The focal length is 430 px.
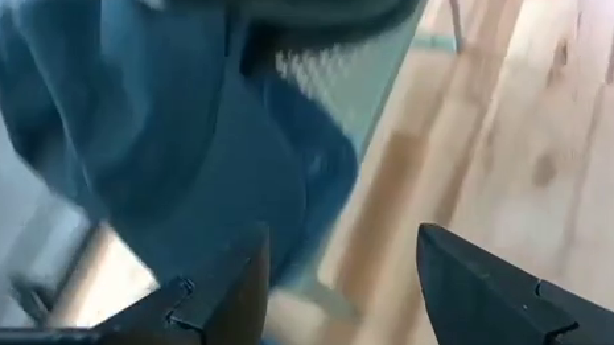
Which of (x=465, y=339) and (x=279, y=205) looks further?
(x=279, y=205)

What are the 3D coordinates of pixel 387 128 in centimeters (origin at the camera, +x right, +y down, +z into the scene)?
(8.7, -4.7, 46.7)

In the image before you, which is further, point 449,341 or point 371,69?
point 371,69

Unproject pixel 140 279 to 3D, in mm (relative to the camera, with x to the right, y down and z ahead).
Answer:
(-201, 129, 511)

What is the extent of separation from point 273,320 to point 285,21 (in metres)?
0.28

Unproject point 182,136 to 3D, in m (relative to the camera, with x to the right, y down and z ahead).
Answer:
(-0.070, -0.020, 0.240)

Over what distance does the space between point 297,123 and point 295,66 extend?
0.07 m

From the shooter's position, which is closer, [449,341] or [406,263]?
[449,341]

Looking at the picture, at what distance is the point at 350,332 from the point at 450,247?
0.34 meters

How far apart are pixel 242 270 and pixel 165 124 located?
17.7 cm

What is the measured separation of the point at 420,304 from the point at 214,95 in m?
0.26

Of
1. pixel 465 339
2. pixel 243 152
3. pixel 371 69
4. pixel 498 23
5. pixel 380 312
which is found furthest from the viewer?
pixel 498 23

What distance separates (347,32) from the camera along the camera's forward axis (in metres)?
0.32

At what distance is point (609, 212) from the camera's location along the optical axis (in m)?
0.36

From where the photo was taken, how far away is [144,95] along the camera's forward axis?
0.753ft

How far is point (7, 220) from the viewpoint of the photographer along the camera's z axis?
192.2 cm

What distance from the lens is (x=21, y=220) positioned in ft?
6.18

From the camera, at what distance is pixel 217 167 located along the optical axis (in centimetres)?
25.1

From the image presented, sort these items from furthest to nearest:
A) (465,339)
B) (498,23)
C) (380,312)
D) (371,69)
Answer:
(498,23), (380,312), (371,69), (465,339)

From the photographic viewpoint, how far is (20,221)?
1884mm

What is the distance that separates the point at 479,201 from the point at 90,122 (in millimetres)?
333

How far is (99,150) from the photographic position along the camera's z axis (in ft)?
0.75

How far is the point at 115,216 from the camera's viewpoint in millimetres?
256
